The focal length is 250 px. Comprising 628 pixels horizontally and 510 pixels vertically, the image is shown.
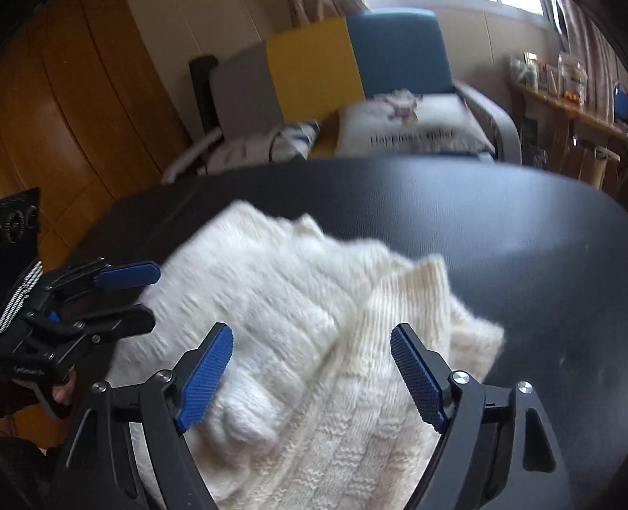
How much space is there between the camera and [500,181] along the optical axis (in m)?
0.256

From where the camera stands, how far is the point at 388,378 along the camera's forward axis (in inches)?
4.87

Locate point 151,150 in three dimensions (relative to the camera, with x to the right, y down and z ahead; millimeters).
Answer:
(-1044, -679, 1245)

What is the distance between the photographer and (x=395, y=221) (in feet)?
0.799

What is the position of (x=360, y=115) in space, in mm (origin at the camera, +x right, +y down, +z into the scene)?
(149, -445, 693)

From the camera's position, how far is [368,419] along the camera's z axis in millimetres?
112

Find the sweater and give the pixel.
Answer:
(314,334)

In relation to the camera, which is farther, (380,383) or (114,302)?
(114,302)

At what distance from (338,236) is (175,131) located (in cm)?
177.6

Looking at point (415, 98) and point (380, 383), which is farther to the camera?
point (415, 98)

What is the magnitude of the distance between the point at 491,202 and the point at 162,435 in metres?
0.334

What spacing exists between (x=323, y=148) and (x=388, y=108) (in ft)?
0.848

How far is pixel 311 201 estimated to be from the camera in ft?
0.956

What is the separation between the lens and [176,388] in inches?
2.48

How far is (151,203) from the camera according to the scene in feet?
1.333

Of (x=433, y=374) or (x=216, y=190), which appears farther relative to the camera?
(x=216, y=190)

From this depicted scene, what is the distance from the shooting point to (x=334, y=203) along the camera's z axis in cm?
28.1

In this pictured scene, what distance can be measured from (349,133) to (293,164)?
448 mm
